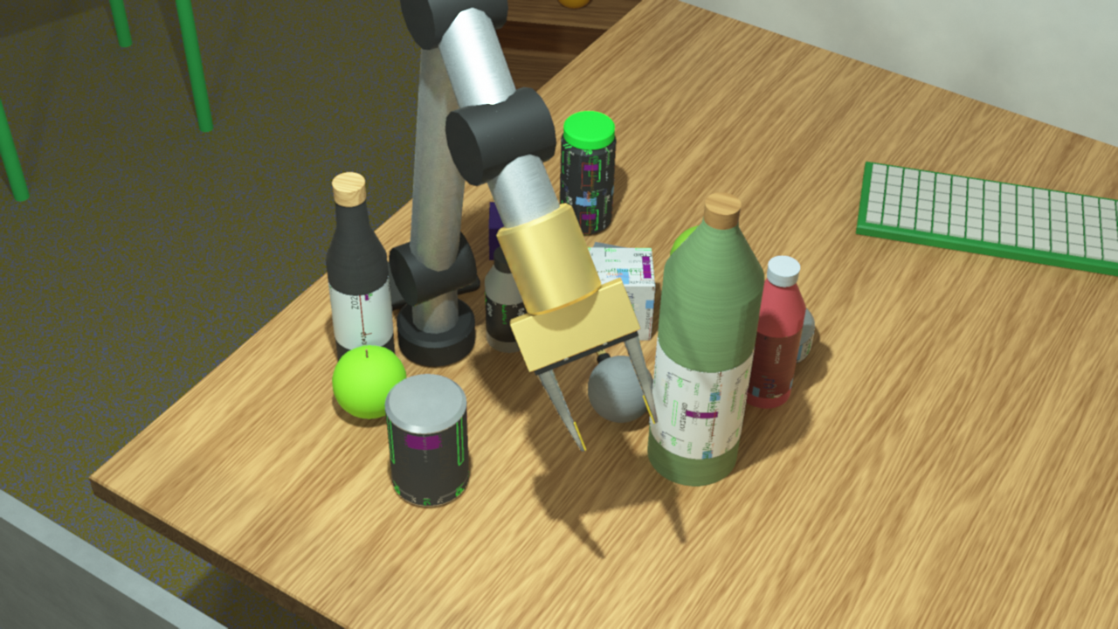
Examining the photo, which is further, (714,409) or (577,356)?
(714,409)

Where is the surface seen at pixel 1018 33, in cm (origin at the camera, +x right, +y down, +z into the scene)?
(57.2, -34.9, 176.0)

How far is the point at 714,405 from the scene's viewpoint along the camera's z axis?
1.28 meters

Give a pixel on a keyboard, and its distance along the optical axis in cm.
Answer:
(990,217), 164.0 cm

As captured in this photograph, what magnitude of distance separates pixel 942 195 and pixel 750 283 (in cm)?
55.9

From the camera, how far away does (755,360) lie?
4.581ft

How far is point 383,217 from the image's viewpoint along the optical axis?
2632 millimetres

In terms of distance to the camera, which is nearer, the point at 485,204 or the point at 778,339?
the point at 778,339

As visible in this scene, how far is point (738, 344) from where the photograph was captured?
4.059 feet

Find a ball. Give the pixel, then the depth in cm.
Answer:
(617, 390), 137.1 cm

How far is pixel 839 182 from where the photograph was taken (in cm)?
171.2

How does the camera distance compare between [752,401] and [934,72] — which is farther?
[934,72]

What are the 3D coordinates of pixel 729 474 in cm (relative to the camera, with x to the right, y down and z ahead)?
(16.5, 15.5, 136.9)

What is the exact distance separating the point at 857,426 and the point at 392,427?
47.2 cm

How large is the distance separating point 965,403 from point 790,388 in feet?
0.59

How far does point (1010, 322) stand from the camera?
153.5 cm

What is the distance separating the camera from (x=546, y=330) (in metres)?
1.15

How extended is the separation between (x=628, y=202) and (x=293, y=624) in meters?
0.78

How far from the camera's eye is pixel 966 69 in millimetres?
1829
